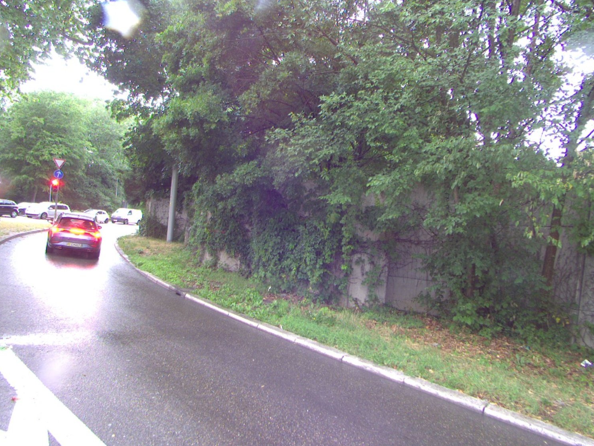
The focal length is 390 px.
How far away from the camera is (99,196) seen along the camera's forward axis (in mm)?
63954

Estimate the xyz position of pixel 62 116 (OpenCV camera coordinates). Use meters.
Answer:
(-32.32, -14.08, 53.23)

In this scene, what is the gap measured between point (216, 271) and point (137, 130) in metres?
13.7

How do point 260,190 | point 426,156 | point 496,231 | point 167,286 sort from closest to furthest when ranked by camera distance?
1. point 426,156
2. point 496,231
3. point 260,190
4. point 167,286

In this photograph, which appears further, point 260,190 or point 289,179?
point 260,190

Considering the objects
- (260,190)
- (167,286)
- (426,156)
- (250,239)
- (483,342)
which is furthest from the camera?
(250,239)

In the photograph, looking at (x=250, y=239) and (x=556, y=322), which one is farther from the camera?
(x=250, y=239)

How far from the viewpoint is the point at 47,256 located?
13.0 m

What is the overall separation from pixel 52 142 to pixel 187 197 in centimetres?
4588

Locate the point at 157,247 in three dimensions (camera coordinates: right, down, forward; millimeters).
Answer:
(-6838, 1143, 18888)

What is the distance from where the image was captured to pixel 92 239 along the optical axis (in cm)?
1332

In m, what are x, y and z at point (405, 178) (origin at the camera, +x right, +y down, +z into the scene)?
(1.70, -0.66, 6.26)

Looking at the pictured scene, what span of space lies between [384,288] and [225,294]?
393 cm

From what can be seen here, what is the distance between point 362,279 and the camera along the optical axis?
374 inches

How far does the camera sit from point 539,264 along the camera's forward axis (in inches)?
286

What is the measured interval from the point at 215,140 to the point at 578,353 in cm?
821

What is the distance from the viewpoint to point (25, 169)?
2015 inches

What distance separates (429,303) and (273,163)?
4716 millimetres

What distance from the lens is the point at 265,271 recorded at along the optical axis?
10441 mm

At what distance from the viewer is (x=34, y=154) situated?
167ft

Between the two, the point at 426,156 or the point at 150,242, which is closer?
the point at 426,156

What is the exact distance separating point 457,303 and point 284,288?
399 centimetres

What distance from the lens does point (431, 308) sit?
9112 mm
